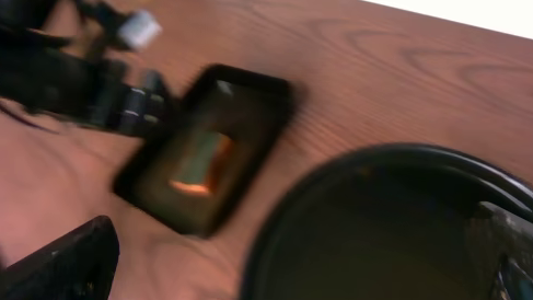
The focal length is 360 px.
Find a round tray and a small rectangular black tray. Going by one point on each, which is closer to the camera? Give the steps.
Round tray: at (358, 245), depth: about 40.9 cm
Small rectangular black tray: at (236, 99), depth: about 61.7 cm
Depths: 40.9 < 61.7
Closer to the camera: round tray
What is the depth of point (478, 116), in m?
0.482
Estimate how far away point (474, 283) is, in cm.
35.6
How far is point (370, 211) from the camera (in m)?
0.431
